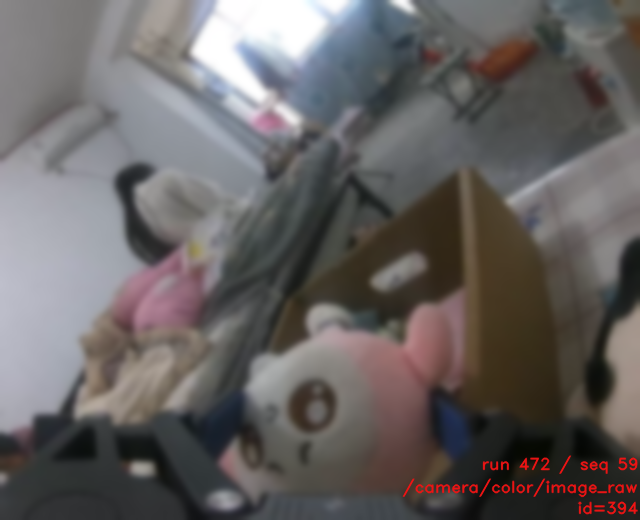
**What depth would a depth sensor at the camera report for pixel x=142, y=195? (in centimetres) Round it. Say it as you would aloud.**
one hundred twenty-one centimetres

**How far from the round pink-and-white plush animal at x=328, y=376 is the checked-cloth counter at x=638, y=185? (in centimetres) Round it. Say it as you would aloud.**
thirty-one centimetres

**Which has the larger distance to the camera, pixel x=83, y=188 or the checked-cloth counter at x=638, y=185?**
pixel x=83, y=188

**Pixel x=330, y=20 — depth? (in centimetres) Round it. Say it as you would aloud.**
three hundred fifteen centimetres

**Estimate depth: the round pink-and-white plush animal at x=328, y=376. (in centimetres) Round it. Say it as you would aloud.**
ten centimetres

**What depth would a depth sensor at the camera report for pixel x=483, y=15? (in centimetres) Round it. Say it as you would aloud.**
one hundred seventy-one centimetres

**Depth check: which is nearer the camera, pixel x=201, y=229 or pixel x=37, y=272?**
pixel x=201, y=229

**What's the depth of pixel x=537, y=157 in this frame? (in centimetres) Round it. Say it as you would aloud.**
one hundred eight centimetres

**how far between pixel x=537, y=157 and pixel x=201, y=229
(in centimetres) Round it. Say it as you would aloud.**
one hundred twelve centimetres

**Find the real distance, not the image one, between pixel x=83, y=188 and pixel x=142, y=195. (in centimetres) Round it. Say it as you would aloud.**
two hundred one centimetres

